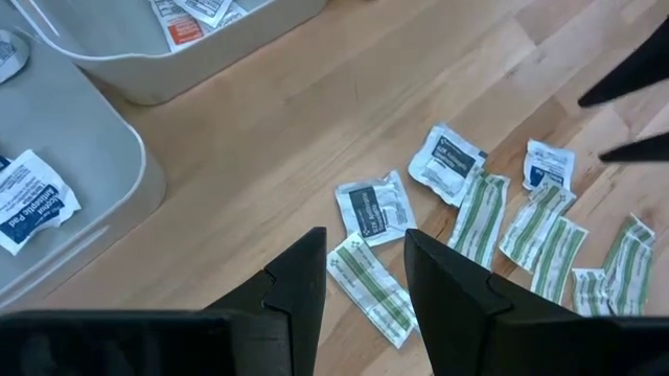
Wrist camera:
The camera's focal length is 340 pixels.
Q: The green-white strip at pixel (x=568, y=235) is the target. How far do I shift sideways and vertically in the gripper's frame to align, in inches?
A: Right: 7.6 inches, then down: 3.2 inches
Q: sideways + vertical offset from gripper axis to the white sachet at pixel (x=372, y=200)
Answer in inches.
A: Right: 0.7 inches, then down: 1.5 inches
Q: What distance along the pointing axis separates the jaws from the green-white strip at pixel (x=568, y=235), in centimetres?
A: 16.9 centimetres
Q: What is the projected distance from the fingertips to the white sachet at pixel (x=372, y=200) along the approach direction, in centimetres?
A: 14.3 centimetres
